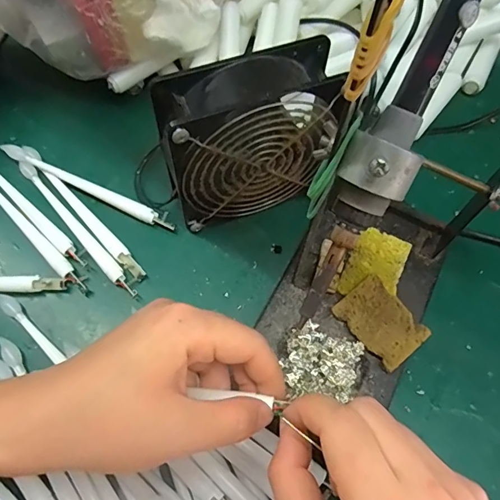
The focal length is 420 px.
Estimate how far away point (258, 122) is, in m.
0.268
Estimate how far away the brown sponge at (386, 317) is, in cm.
28.8
